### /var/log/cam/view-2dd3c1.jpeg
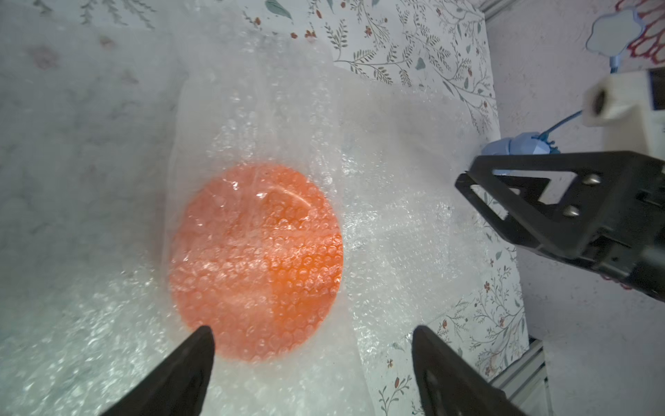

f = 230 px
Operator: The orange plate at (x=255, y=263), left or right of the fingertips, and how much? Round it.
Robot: Left: 5 cm
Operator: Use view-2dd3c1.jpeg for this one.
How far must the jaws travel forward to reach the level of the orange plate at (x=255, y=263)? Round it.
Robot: 9 cm
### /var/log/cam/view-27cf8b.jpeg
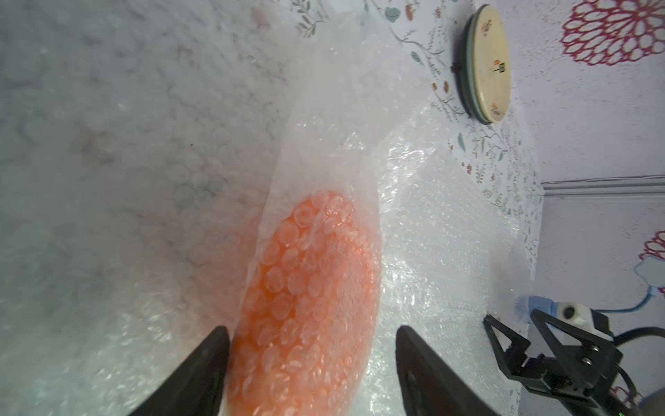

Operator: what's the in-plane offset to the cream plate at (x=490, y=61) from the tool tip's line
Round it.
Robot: Right: 24 cm, up: 11 cm
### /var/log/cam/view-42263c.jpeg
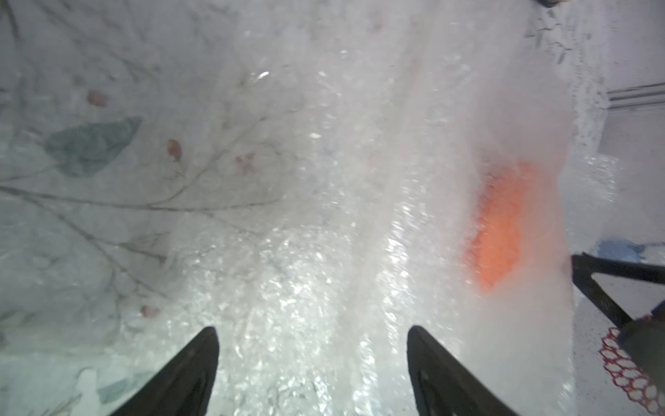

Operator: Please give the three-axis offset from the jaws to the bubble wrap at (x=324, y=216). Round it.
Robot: Right: 0 cm, up: 1 cm, forward: 7 cm
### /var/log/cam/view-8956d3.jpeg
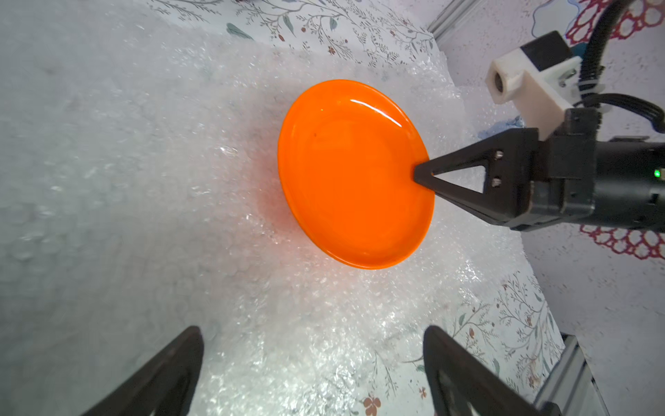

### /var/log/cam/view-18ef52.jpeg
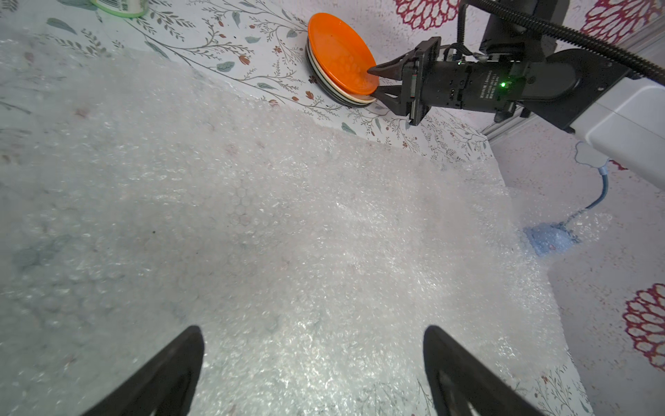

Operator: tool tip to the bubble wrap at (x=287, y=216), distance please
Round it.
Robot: 18 cm
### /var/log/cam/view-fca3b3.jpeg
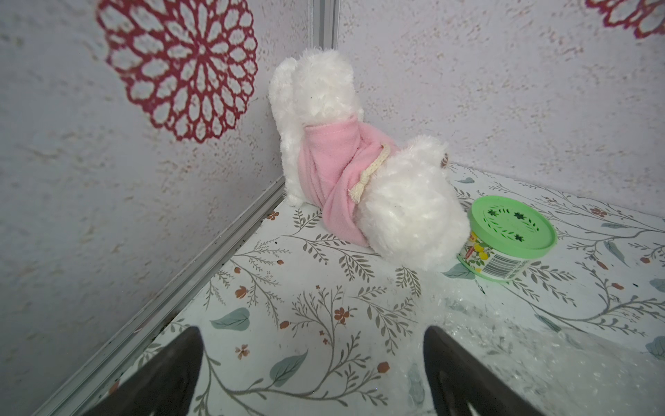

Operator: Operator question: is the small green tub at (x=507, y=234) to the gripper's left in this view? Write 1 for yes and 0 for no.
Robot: 0
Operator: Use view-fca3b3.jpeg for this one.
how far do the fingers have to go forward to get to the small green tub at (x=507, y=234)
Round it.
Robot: 11 cm
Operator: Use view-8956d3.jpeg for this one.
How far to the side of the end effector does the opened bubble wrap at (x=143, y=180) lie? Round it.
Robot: Left: 12 cm
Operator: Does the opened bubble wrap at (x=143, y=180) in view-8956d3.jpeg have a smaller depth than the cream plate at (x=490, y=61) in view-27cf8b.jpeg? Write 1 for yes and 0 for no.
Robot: 1
